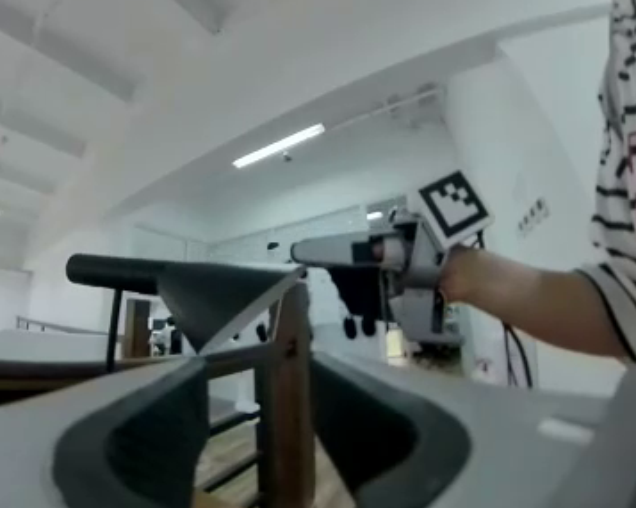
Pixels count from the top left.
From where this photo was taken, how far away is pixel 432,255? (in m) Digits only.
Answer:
0.23
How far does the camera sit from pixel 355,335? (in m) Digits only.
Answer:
3.43
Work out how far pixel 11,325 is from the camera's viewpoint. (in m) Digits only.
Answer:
3.47
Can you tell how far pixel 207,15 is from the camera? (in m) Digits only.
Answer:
1.85
